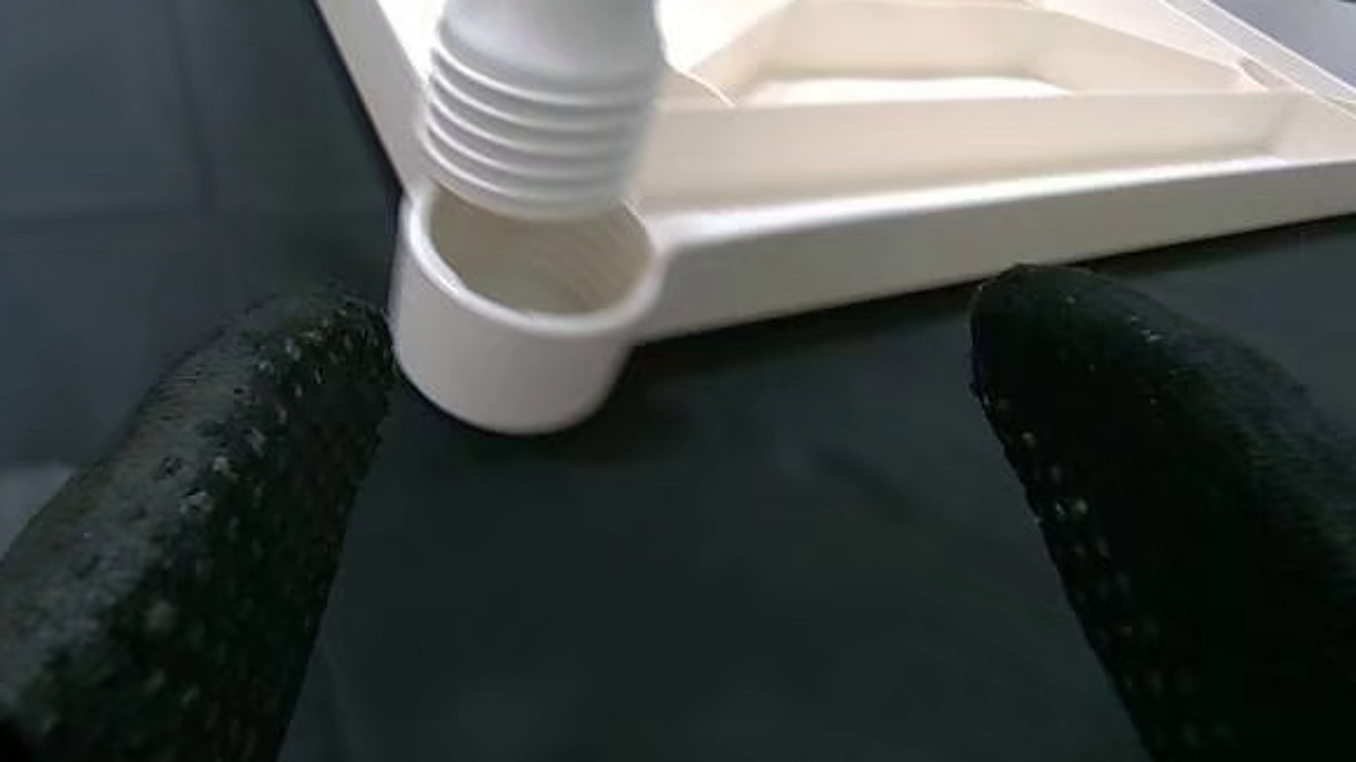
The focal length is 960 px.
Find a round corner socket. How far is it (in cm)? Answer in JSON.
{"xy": [517, 314], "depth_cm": 17.8}
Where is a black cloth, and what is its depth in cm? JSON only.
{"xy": [772, 578], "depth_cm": 18.6}
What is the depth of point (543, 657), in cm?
16.1
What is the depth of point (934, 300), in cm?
26.9
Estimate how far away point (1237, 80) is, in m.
0.418
